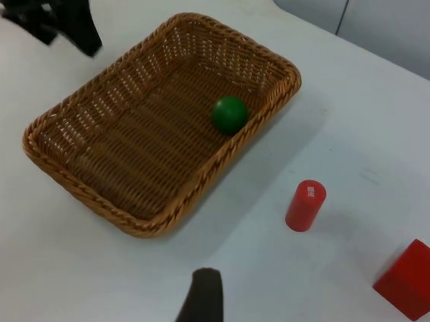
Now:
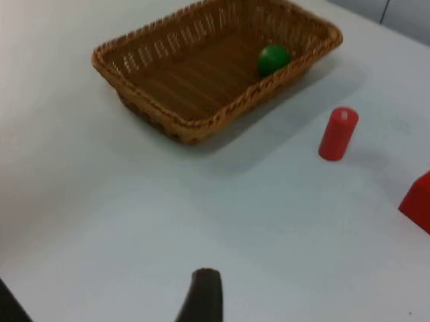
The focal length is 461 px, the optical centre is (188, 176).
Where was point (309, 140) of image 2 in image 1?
[275, 205]
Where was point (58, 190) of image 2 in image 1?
[5, 311]
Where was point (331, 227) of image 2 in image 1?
[307, 320]
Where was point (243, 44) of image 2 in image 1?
[194, 82]
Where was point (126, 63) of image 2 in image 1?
[65, 134]
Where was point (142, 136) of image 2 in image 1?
[93, 222]
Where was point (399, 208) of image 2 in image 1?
[373, 286]
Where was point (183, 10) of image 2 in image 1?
[123, 59]
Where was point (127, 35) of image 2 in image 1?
[61, 104]
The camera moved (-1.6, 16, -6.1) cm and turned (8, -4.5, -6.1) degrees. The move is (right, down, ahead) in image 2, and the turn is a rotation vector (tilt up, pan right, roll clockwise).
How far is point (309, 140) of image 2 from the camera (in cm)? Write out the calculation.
Same point in image 1: (275, 205)
Lens distortion: small
Without the rotation = (275, 205) rotated by (-8, 4.5, 6.1) degrees = (308, 283)
Parallax in y = 283 − 140 = 143 px
Pixels from centre = 283 − 176 = 107 px
Depth = (focal length × move down − pixels from centre × move ahead) / parallax = (461 × 16 − 107 × (-6.1)) / 143 = (7376 − (-652.7)) / 143 = 8028.7 / 143 = 56.1 cm
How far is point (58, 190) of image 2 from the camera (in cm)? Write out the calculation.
Same point in image 1: (5, 311)
Lens distortion: small
Without the rotation = (5, 311) rotated by (-8, 4.5, 6.1) degrees = (21, 360)
Parallax in y = 360 − 190 = 170 px
Pixels from centre = 360 − 176 = 184 px
Depth = (focal length × move down − pixels from centre × move ahead) / parallax = (461 × 16 − 184 × (-6.1)) / 170 = (7376 − (-1122.4)) / 170 = 8498.4 / 170 = 50.0 cm
